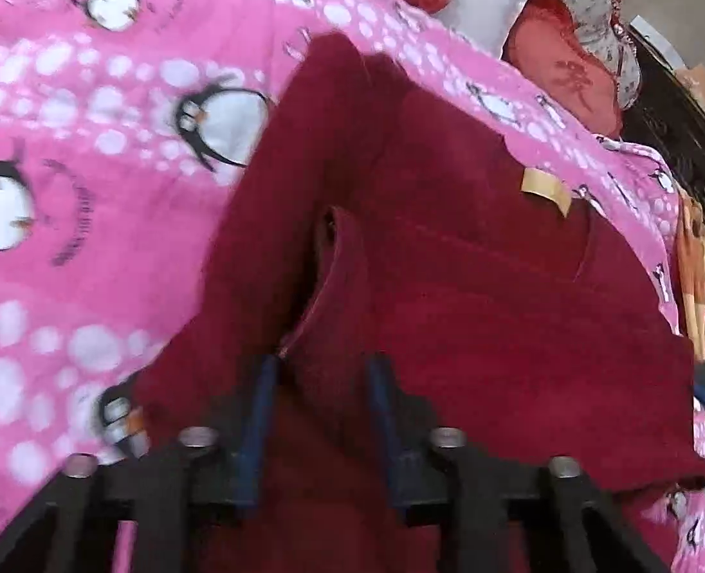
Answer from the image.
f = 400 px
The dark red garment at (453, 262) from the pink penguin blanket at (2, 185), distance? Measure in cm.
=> 21.8 cm.
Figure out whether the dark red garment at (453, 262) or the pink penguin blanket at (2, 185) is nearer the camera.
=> The pink penguin blanket.
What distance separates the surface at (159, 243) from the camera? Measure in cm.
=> 14.6 cm.
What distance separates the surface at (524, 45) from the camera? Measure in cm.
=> 67.5 cm.
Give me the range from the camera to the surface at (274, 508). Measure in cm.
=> 11.8 cm.
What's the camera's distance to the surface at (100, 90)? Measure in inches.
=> 5.7 in.
